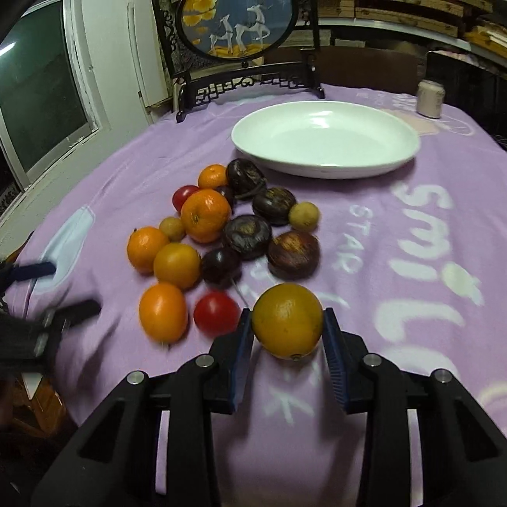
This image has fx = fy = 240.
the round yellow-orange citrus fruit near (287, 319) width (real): 3 centimetres.
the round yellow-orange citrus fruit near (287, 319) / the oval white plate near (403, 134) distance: 32 centimetres.
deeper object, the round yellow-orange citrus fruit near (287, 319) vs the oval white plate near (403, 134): The oval white plate.
